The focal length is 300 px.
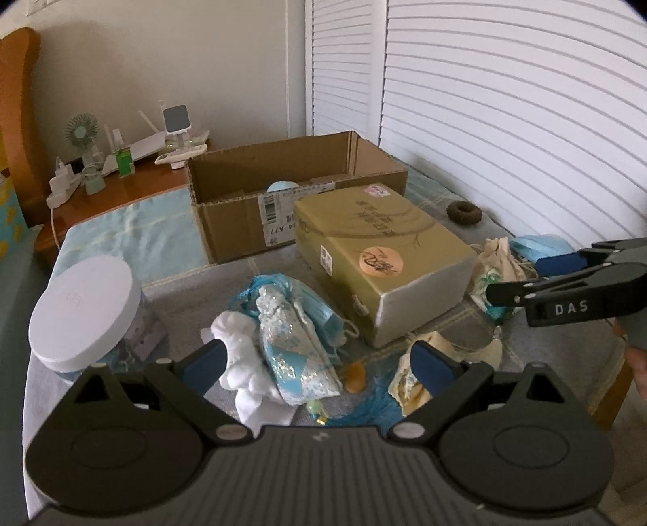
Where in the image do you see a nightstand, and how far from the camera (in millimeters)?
[117, 190], 566 millimeters

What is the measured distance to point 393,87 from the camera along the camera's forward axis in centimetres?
45.8

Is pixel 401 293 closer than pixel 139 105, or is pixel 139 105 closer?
pixel 401 293

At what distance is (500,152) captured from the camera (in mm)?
317

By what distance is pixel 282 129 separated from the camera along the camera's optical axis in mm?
944

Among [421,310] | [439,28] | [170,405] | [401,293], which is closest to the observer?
[170,405]

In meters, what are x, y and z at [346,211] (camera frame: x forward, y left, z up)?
(0.240, -0.021, 0.049)

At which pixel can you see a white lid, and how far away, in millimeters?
(81, 308), 150 millimeters

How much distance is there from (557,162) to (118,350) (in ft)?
1.46

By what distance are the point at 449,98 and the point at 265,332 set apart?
41.0 cm

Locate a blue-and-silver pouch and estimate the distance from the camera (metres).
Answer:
[297, 348], 0.161 metres

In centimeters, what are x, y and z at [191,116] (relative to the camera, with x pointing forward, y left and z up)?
(78.1, 39.6, 47.9)

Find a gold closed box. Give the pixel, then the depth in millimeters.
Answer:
(384, 251), 200 millimeters

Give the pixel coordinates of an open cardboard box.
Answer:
(259, 190)

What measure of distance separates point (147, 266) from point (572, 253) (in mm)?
418

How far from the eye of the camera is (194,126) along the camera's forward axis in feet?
2.64

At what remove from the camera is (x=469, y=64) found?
11.75 inches

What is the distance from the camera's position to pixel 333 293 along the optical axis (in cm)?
24.0

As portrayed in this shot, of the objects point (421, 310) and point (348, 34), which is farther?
point (348, 34)

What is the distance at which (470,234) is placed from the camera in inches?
12.05

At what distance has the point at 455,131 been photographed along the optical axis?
37.5 centimetres

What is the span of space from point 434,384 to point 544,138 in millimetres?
322

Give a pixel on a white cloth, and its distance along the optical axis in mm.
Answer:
(246, 376), 165 mm
